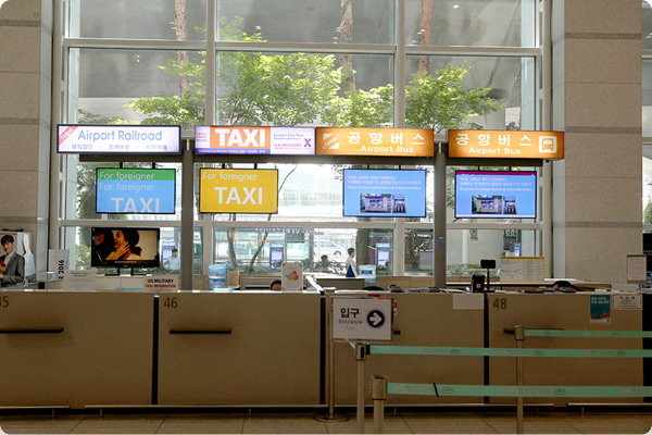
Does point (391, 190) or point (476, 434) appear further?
point (391, 190)

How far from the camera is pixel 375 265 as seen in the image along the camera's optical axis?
11.8 m

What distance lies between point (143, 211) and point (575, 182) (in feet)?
27.1

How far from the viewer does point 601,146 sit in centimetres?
1108

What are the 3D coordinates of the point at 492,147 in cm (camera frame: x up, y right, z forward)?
(97, 230, 765)

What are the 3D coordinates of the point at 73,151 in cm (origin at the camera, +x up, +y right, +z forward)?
(90, -348, 763)

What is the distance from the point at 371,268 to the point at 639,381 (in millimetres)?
6325

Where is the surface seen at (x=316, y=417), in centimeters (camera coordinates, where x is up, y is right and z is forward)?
(-194, -9, 540)

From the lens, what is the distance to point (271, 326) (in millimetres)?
5574

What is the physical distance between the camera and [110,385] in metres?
5.43

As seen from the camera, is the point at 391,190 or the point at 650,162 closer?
the point at 391,190

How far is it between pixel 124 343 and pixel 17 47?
8.03m

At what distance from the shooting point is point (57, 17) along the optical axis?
452 inches

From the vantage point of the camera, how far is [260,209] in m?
8.02

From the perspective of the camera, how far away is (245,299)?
18.3 ft

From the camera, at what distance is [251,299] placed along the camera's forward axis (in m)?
5.58

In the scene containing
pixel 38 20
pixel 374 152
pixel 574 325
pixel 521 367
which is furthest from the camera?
pixel 38 20

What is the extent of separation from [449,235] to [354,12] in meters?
5.26

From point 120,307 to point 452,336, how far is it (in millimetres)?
3360

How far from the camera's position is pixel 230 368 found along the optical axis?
5.50 meters

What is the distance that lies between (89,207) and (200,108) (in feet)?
10.3

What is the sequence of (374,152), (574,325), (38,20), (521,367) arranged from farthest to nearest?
(38,20) → (374,152) → (574,325) → (521,367)
